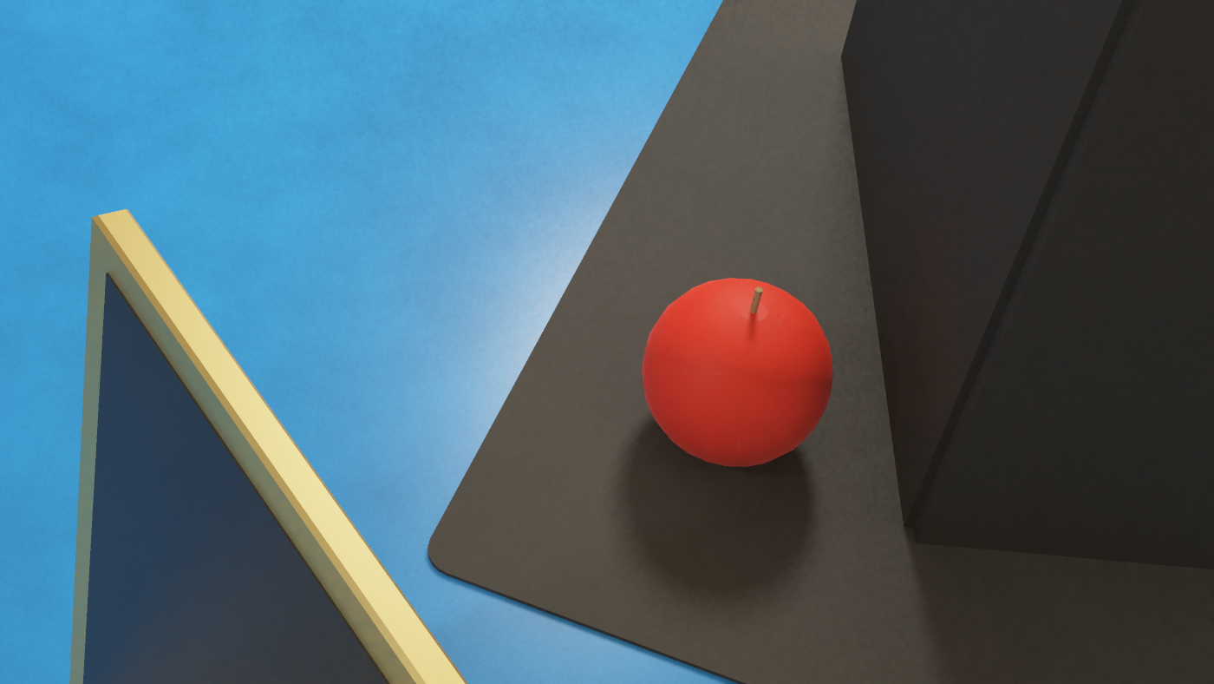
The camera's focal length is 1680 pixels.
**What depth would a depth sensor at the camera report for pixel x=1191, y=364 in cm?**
51.7

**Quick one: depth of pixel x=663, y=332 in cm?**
57.4

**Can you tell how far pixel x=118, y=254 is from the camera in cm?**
34.4

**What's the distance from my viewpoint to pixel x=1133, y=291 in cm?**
49.5

